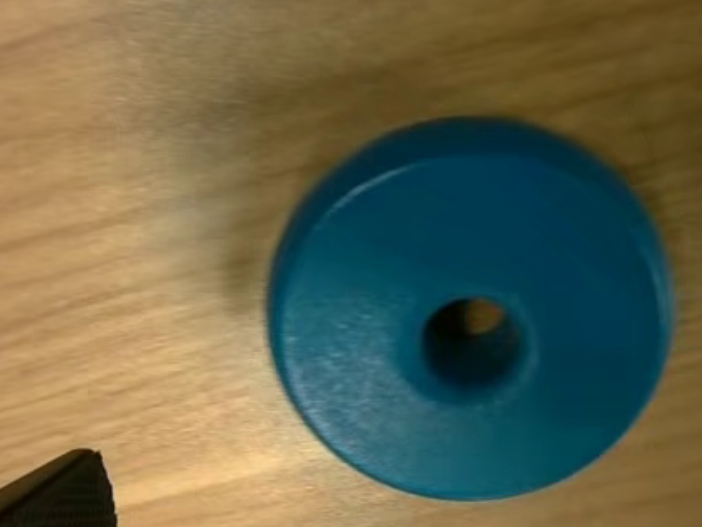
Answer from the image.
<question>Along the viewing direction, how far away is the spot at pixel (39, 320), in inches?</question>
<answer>Estimated at 5.2 in.</answer>
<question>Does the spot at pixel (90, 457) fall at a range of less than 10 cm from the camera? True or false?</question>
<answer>True.</answer>
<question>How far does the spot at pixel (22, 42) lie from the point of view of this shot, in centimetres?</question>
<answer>Somewhere near 11.2 cm.</answer>
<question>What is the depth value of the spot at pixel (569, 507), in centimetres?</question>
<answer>13.5 cm.</answer>
